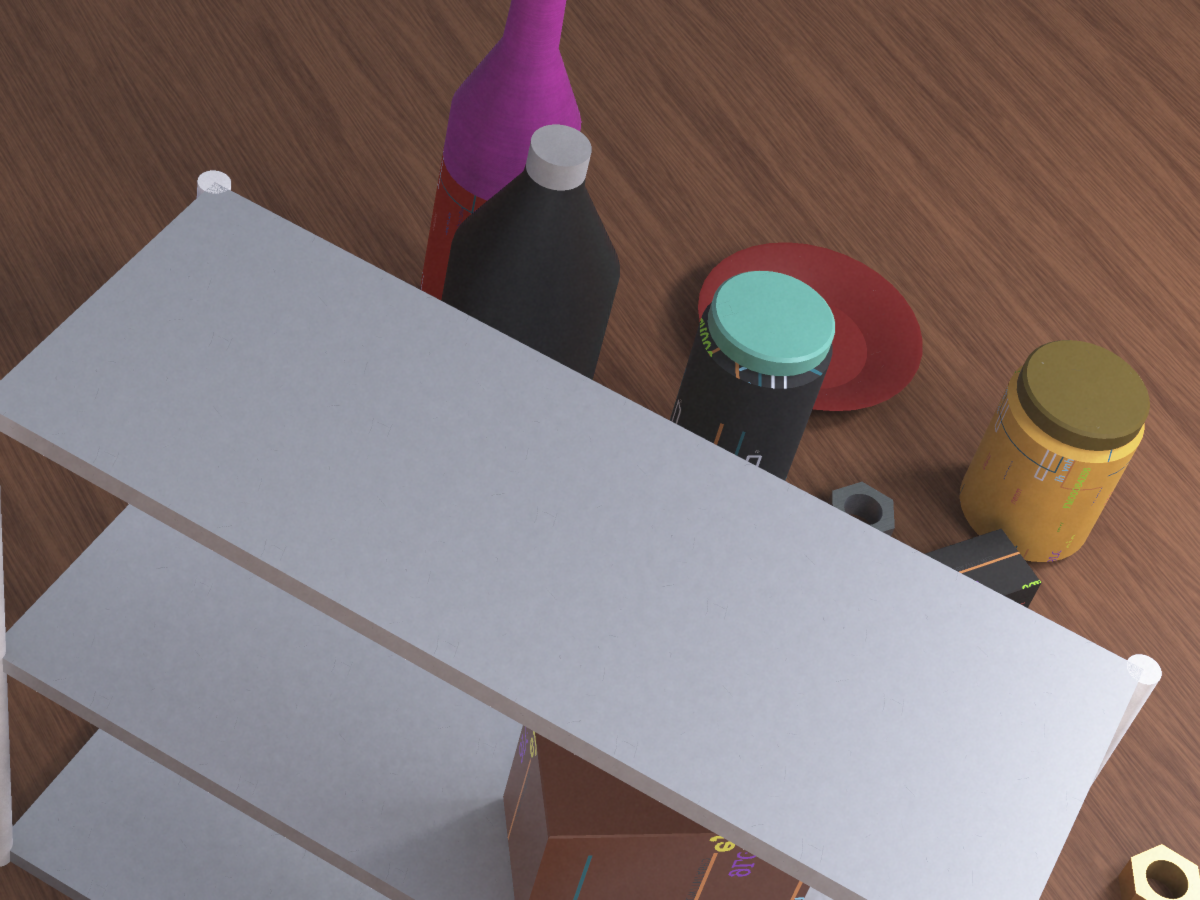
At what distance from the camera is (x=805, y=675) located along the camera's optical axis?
0.85 m

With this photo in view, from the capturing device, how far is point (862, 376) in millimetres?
1450

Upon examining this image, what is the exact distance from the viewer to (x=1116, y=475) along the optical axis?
1.33 metres

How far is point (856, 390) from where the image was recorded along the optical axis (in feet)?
4.71

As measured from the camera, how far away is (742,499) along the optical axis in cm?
90.5

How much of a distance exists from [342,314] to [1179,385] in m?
0.76

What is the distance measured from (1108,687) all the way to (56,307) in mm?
752

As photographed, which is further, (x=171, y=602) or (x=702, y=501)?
(x=171, y=602)

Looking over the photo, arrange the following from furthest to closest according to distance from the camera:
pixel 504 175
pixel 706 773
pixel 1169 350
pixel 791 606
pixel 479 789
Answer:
pixel 1169 350, pixel 504 175, pixel 479 789, pixel 791 606, pixel 706 773

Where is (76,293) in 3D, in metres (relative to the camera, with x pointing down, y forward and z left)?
(-0.097, 1.382, 0.325)

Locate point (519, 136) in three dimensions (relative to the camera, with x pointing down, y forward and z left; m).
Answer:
(-0.176, 1.251, 0.045)

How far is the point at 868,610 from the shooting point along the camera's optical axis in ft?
2.88

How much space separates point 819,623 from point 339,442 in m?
0.20

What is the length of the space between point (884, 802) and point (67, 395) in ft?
1.16

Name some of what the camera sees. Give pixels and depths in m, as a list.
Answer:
- nut [1162, 871]: 1.236 m

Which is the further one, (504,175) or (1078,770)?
(504,175)

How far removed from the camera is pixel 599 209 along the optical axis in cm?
151.8

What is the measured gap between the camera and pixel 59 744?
1173 mm
